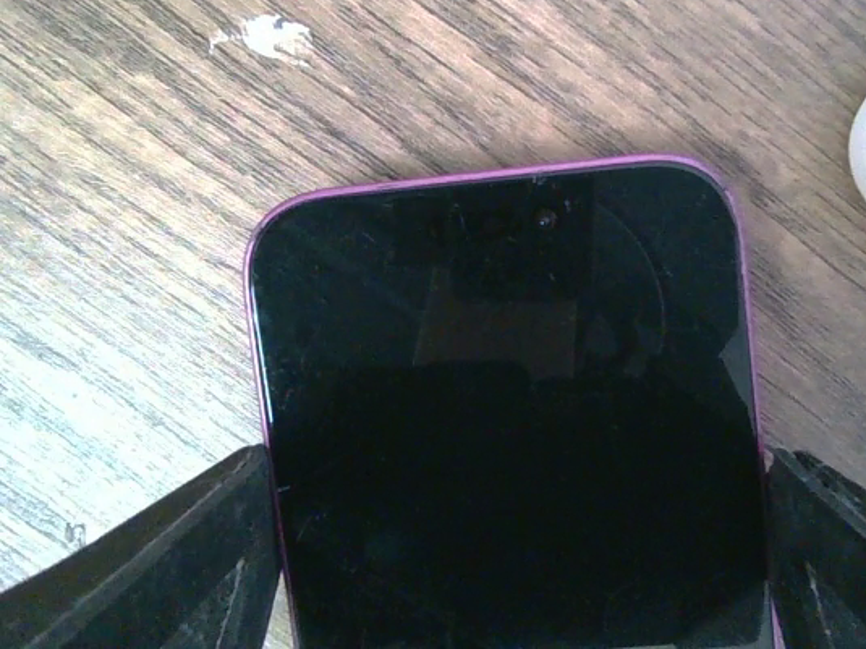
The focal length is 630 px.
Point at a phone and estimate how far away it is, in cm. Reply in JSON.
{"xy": [505, 356], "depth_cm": 9.2}
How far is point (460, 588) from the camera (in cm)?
9.3
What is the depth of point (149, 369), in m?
0.100
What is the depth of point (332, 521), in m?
0.092
